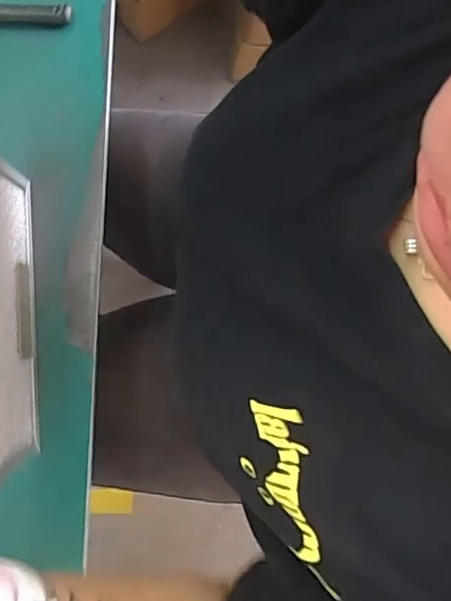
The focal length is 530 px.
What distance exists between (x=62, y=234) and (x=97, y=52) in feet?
0.773

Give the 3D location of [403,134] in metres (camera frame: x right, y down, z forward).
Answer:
(0.077, -0.076, 0.244)

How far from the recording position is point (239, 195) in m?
0.311

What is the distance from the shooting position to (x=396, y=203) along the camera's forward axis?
0.247 meters

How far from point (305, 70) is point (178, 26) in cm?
115.7

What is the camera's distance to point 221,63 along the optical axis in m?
1.339

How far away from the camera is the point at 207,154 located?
33.9cm

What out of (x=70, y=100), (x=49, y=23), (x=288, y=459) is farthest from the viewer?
(x=70, y=100)

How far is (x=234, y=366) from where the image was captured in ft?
1.041

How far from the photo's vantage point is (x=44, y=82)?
54.4 centimetres

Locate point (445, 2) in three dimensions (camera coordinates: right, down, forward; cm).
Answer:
(9.2, -12.8, 22.5)

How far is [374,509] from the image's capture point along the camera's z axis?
0.259 m

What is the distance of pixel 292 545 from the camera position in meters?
0.309

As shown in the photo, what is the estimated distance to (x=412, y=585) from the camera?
0.247 metres

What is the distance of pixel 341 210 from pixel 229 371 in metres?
0.114

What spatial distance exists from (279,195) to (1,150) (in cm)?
43.3

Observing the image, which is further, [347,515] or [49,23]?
[49,23]

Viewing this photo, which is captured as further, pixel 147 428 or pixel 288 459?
pixel 147 428

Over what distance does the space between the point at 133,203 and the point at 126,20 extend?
0.694 metres

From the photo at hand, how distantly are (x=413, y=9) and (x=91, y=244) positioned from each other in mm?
359

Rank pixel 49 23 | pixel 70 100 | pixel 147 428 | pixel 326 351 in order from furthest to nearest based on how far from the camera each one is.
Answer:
pixel 147 428 → pixel 70 100 → pixel 49 23 → pixel 326 351

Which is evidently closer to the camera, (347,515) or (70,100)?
(347,515)

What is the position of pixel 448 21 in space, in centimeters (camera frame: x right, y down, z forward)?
(9.1, -11.7, 22.2)
